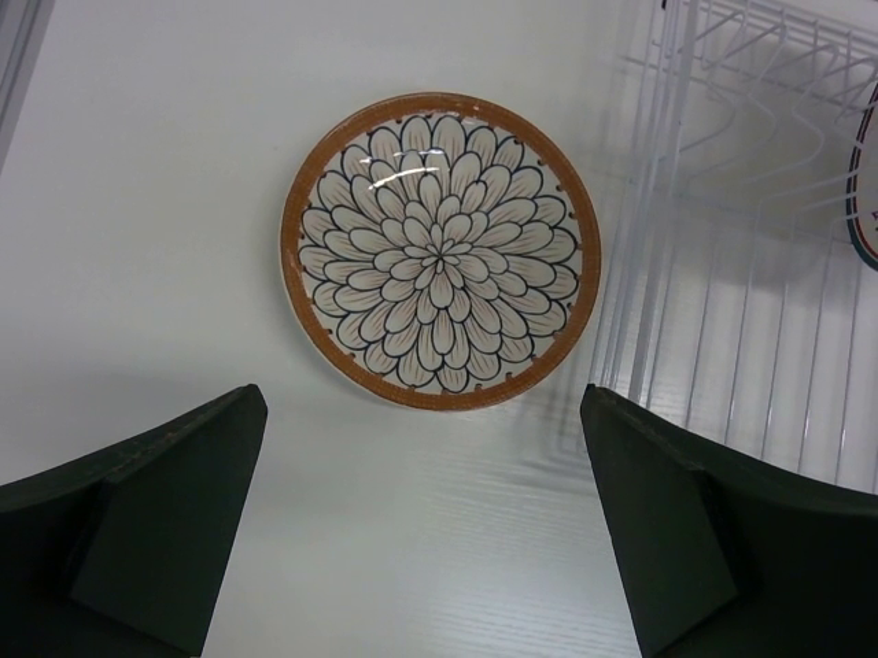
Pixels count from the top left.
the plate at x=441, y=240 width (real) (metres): 0.20
